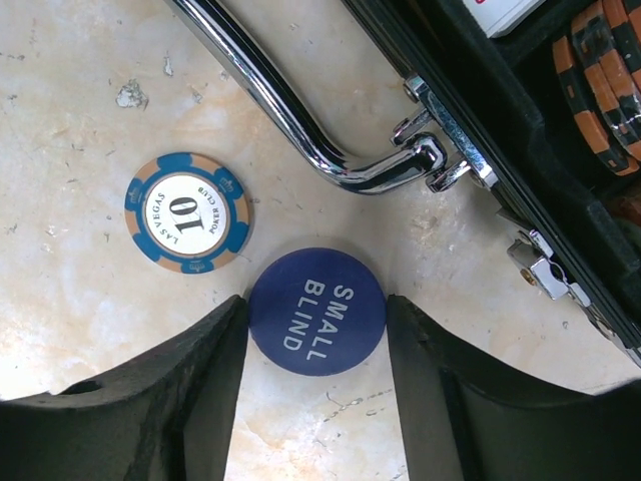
From the camera, how far is the dark blue Small Blind button at (x=317, y=313)? Measure in inches. -> About 6 in.
What distance is point (x=373, y=173) from the camera at? Measure in inches. -> About 5 in.
How far does the camera sit from point (x=379, y=241)? Measure in inches. -> About 6 in.
